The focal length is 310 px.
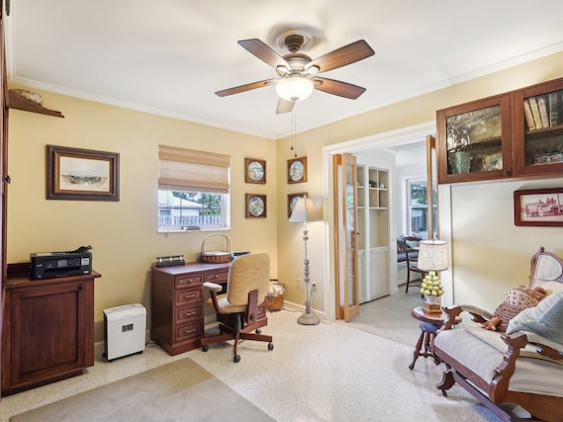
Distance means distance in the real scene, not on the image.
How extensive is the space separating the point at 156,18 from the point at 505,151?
260 centimetres

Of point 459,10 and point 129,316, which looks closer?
point 459,10

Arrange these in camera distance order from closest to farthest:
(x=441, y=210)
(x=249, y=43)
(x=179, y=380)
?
(x=249, y=43)
(x=179, y=380)
(x=441, y=210)

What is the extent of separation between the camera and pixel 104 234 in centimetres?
314

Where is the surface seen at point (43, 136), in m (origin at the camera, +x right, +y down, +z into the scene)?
(-2.18, -0.68, 2.82)

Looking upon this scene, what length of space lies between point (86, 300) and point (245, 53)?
2436mm

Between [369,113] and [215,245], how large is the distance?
2453 mm

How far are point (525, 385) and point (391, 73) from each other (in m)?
2.43

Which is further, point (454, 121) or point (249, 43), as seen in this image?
point (454, 121)

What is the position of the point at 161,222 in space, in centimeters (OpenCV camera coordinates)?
(-140, 14, 362)

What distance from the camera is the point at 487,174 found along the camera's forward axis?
247 cm

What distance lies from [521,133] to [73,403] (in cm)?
378

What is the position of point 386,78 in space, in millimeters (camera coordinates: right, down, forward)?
(949, -1203, 2867)

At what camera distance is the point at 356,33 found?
2.17m

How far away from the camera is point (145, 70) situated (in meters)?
2.62

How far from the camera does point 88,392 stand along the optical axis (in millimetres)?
2379

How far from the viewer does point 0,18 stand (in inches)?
47.1

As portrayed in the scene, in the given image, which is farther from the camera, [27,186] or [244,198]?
[244,198]

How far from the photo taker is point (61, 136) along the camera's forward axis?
292 cm

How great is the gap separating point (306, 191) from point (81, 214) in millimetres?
2621

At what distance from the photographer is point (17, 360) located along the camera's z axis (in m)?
2.36

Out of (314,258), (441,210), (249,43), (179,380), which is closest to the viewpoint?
(249,43)

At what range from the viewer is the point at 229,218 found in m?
4.16
